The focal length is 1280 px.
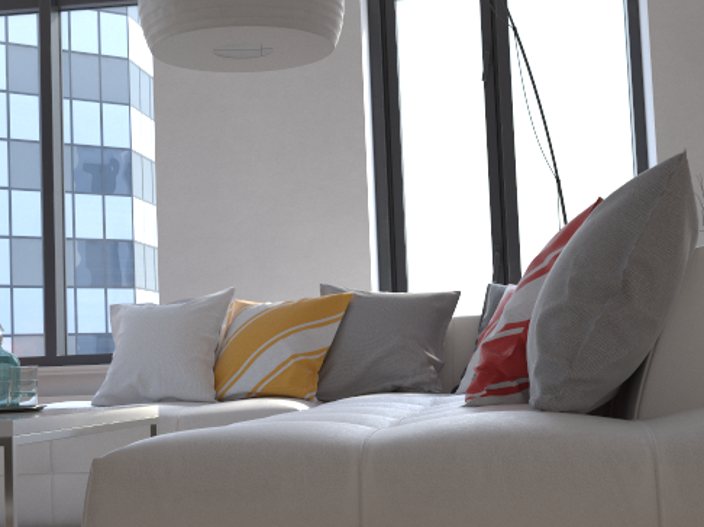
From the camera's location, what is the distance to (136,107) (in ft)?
21.5

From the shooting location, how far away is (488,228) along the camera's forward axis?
6.28m

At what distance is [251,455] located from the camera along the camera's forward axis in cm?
186

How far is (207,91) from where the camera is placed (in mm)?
6026

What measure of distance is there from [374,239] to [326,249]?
0.95 ft

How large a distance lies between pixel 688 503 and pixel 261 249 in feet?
14.1

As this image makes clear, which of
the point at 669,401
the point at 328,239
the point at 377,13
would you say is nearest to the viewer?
the point at 669,401

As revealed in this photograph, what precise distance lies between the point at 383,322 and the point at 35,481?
1.37 meters

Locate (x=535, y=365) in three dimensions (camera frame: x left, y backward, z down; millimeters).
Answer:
(-307, -2156, 171)

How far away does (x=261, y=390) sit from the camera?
15.0ft

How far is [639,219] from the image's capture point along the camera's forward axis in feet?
6.95

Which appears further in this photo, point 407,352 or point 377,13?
point 377,13

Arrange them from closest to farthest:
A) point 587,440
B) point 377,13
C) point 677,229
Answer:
point 587,440 → point 677,229 → point 377,13

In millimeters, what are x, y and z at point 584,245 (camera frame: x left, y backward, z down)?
(-395, -2189, -31)

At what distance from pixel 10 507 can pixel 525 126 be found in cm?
419

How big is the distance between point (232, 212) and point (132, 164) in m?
0.84

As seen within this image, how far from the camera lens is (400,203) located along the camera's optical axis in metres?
6.29

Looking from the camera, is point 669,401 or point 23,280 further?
point 23,280

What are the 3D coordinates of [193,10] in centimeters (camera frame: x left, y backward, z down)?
(43, -348, -69)

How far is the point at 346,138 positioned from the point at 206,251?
837mm

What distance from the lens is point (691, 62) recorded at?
18.9 ft

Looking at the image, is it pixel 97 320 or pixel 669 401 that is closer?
pixel 669 401

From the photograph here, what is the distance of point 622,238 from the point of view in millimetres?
2135
